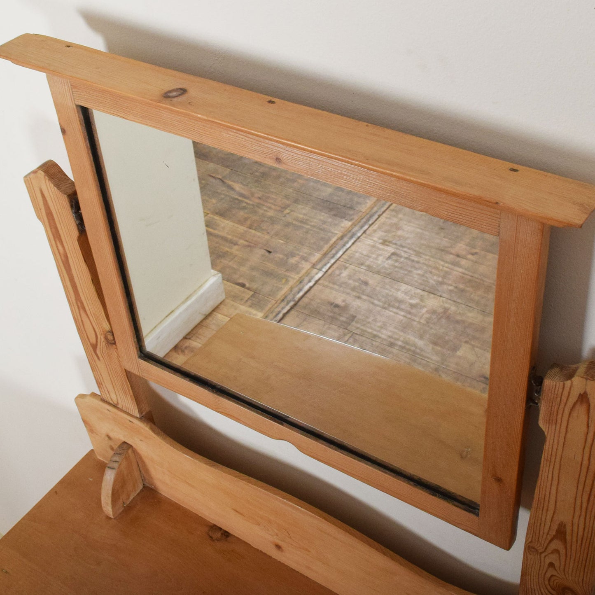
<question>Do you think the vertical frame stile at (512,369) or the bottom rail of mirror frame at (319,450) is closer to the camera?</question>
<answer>the vertical frame stile</answer>
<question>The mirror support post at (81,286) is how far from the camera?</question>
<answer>129.9 cm</answer>
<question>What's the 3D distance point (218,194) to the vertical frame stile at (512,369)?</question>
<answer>38.0 cm</answer>
